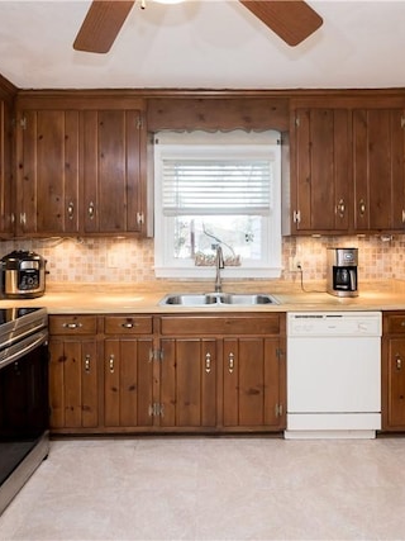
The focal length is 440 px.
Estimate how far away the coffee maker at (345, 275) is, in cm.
324.8
